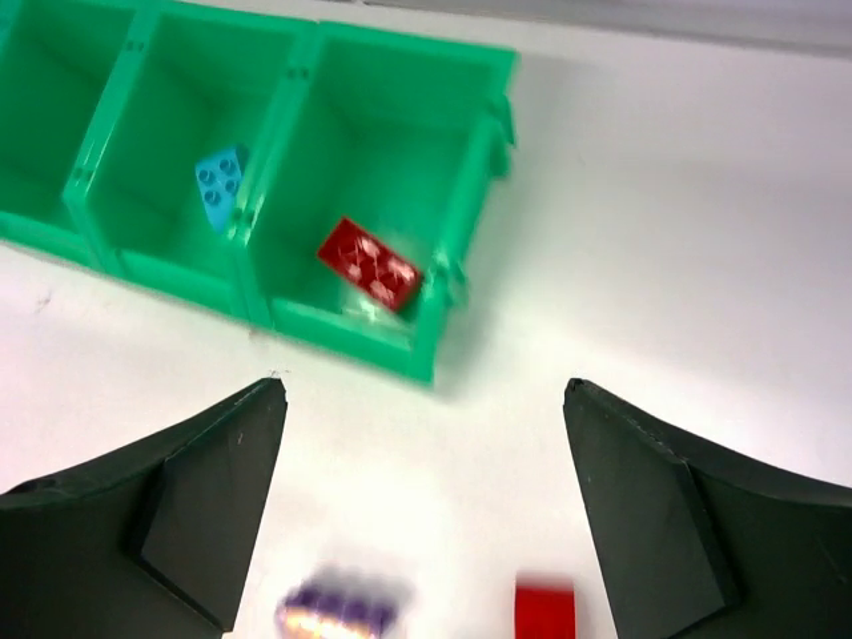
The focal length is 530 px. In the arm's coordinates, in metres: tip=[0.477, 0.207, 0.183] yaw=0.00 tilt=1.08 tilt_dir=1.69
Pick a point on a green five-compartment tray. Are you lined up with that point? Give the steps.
Green five-compartment tray: at (380, 129)
Spot straight below the gripper: (493, 410)
Gap right in the picture: about -0.070 m
Gap up in the picture: about 0.192 m
Picture right, in the arm's axes = (cos(yaw), sin(yaw)) = (cos(0.00), sin(0.00)) = (1.000, 0.000)
Picture up, in the arm's axes = (-sin(yaw), cos(yaw)) = (0.000, 1.000)
Move = gap right * picture right + gap up * picture up = -0.070 * (1.000, 0.000) + 0.192 * (0.000, 1.000) = (-0.070, 0.192) m
Target = tip + move = (0.477, 0.207) + (-0.070, 0.192) = (0.407, 0.399) m
Distance to move = sqrt((-0.070)^2 + 0.192^2) = 0.204 m
Lined up (within 0.02 m)? 0.204 >= 0.02, so no
